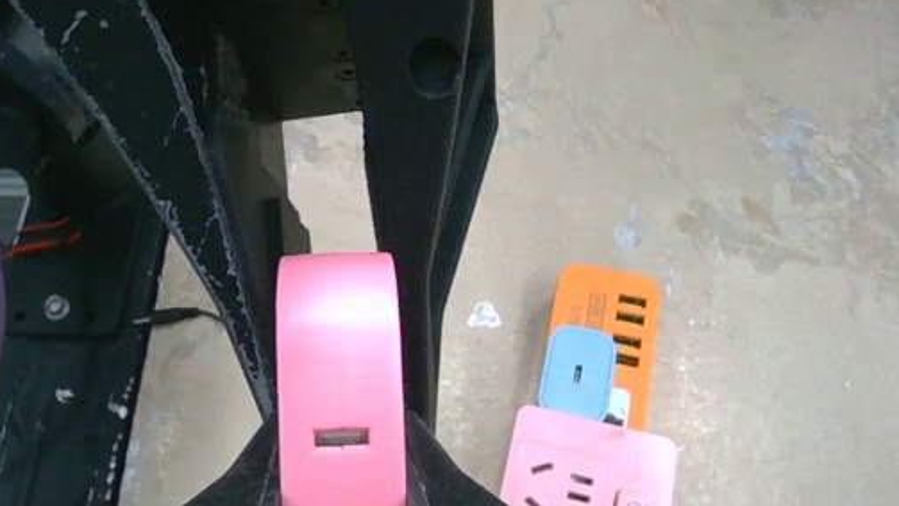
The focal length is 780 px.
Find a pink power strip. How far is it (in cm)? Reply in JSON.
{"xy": [590, 480], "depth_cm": 27.6}
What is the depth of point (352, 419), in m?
0.100
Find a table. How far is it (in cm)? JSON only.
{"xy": [835, 118], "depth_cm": 44.9}
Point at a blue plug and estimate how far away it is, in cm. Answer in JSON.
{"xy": [574, 372], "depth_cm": 31.7}
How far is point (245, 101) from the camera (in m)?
0.151
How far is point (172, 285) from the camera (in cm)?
43.5
